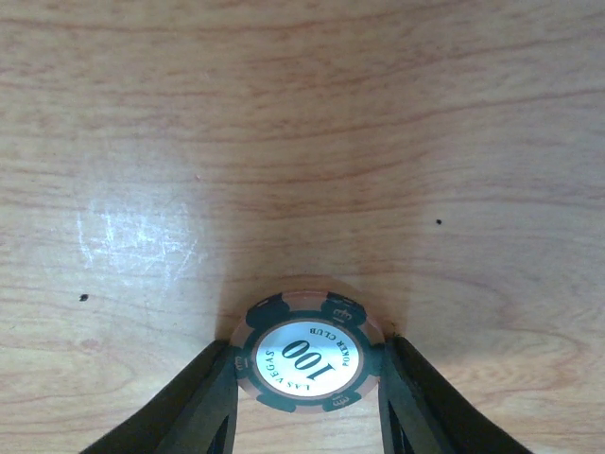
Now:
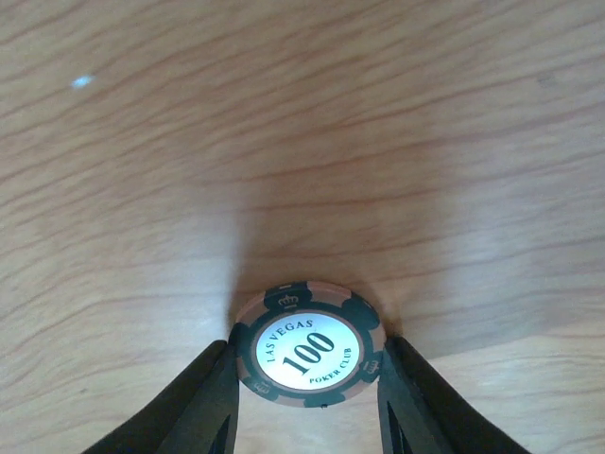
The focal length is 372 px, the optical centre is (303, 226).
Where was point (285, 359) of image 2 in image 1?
moved
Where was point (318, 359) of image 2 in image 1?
moved
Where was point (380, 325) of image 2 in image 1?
moved
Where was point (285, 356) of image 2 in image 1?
moved
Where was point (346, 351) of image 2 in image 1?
moved
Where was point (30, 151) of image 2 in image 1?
out of view
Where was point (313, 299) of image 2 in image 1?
moved
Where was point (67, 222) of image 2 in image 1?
out of view
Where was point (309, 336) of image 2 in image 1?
moved
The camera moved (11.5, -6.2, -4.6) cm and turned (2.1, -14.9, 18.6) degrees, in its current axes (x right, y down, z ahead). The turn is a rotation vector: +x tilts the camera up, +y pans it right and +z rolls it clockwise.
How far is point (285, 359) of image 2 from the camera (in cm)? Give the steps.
Same point in image 1: it moved, so can't triangulate
Estimated depth ≈ 9.1 cm
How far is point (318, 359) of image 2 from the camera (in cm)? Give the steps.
Same point in image 1: it moved, so can't triangulate
Estimated depth ≈ 9.0 cm
